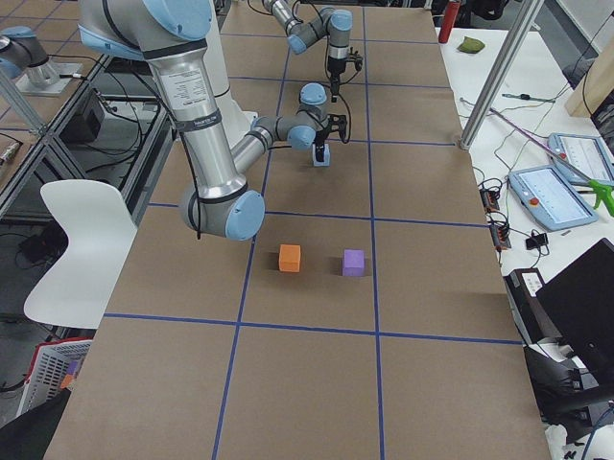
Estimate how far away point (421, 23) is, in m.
2.043
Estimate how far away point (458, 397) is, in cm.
90.9
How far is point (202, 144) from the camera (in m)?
0.705
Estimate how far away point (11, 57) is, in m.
1.481
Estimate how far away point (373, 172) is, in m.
1.357
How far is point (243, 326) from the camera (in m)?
1.016
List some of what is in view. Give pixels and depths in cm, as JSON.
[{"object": "white plastic chair", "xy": [97, 218], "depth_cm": 153.5}, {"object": "black laptop", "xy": [578, 303], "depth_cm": 87.4}, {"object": "white perforated basket", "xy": [51, 360], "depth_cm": 163.1}, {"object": "purple foam block", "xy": [354, 259], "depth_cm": 107.1}, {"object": "orange foam block", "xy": [290, 256], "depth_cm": 107.1}, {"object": "red bottle", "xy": [451, 13], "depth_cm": 197.0}]
